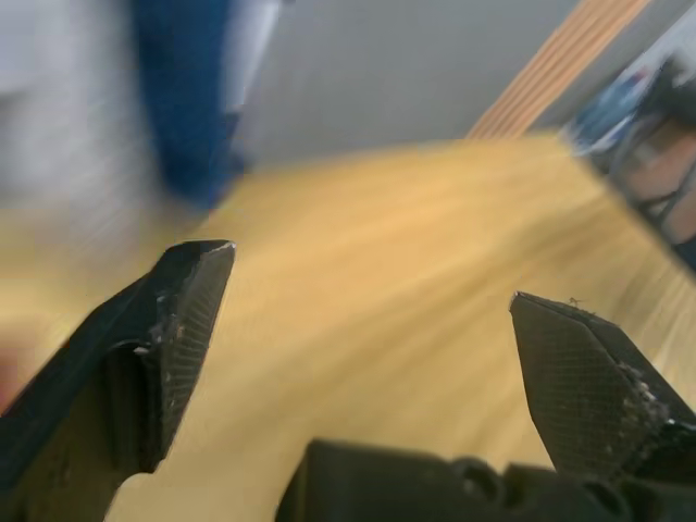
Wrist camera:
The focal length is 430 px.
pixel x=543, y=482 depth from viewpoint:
2.1 inches.
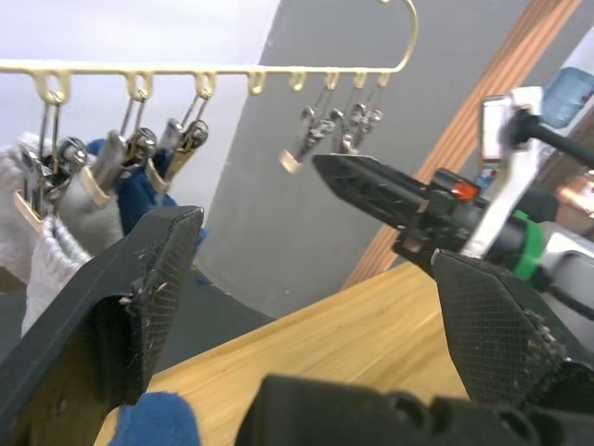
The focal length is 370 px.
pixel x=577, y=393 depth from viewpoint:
2.4 inches.
